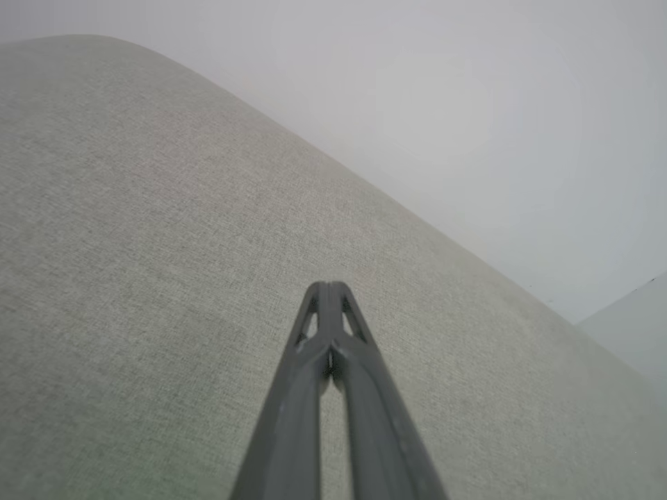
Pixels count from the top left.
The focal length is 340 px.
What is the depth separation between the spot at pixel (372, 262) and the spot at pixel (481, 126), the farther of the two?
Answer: Around 24.3cm.
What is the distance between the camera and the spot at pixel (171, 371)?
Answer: Around 15.9cm.
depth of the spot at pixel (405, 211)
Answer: Around 42.9cm.
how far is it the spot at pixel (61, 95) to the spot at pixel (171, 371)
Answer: Around 23.8cm.
